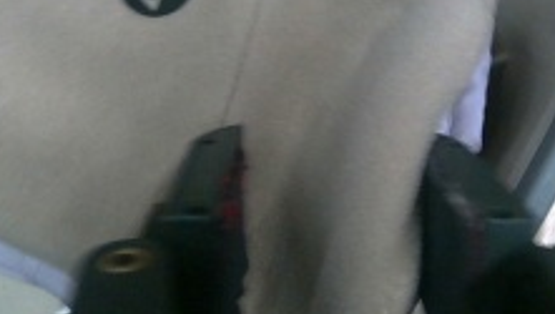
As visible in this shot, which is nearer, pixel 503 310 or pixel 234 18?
pixel 503 310

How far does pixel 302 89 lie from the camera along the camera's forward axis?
0.325 ft

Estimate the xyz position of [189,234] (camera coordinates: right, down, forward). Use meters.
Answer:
(-0.011, 0.010, 0.071)

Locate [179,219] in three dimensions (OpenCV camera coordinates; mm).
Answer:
(-13, 8, 71)

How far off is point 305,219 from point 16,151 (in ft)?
0.163

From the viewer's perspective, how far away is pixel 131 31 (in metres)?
0.098

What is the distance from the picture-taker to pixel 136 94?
9.6 cm

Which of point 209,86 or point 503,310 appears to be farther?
point 209,86

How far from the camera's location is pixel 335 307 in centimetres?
8.5

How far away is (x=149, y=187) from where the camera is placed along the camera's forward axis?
9.1cm

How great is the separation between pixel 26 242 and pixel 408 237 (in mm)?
61

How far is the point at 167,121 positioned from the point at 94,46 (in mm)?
19

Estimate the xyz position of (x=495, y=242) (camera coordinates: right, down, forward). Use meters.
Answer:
(0.028, 0.011, 0.071)

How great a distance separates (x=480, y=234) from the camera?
0.070m

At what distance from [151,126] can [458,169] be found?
0.051 meters

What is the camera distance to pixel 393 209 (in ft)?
0.286

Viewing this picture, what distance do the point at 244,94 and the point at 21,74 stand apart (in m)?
0.039

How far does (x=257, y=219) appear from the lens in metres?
0.095

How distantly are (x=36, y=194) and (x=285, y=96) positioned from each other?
0.150 feet

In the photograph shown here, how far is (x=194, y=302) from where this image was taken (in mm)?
73
